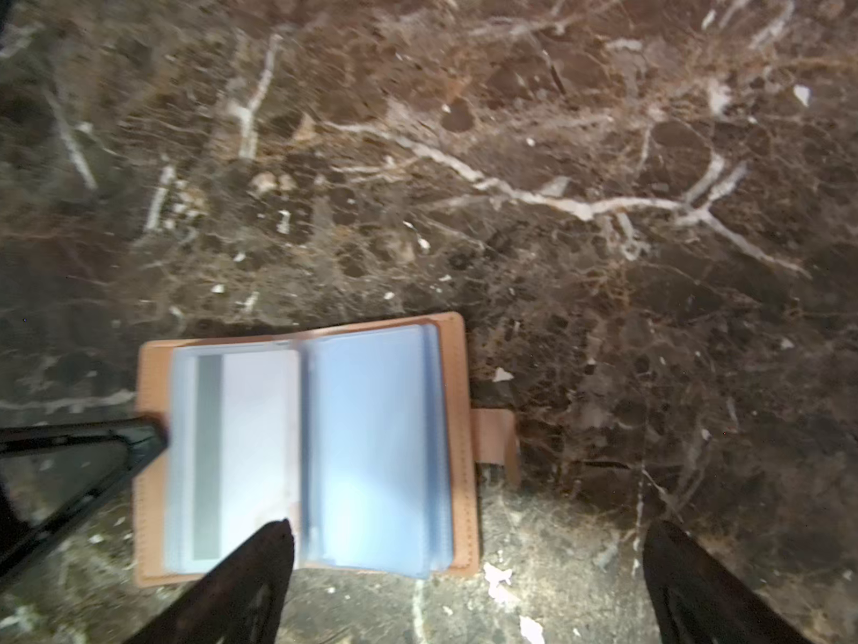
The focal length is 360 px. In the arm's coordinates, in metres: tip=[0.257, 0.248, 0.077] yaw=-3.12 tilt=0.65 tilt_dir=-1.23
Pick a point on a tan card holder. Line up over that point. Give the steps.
Tan card holder: at (481, 431)
Going straight down, the gripper lands at: (496, 480)
Error right in the picture ≈ -0.006 m
Error up in the picture ≈ 0.019 m
Picture right, in the arm's axes = (cos(yaw), sin(yaw)) = (cos(-3.12), sin(-3.12)) = (-1.000, -0.022)
Picture up, in the arm's axes = (-sin(yaw), cos(yaw)) = (0.022, -1.000)
Move = error right * picture right + error up * picture up = -0.006 * (-1.000, -0.022) + 0.019 * (0.022, -1.000) = (0.006, -0.019) m
Goal = tip + move = (0.257, 0.248) + (0.006, -0.019) = (0.263, 0.229) m
Distance to move = sqrt(0.006^2 + (-0.019)^2) = 0.01992 m
Lined up before moving (within 0.02 m)? 0.01992 < 0.02, so yes
